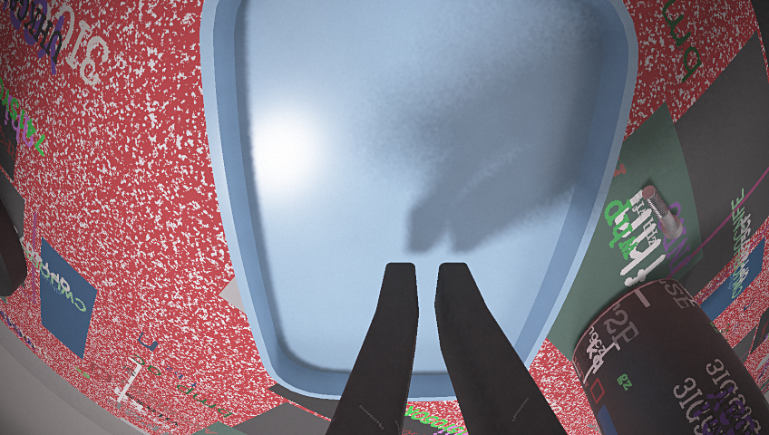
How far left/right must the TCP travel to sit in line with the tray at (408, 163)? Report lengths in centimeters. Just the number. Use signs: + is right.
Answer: -0.5
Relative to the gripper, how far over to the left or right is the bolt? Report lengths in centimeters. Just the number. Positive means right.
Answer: +9.5
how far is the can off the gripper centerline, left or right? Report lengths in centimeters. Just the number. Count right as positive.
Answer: +9.6
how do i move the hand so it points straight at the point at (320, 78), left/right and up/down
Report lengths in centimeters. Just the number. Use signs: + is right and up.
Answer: -2.8, +5.3
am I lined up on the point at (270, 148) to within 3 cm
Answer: No.
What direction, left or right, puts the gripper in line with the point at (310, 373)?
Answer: left
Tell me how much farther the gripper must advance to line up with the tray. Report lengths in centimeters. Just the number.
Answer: 1.9
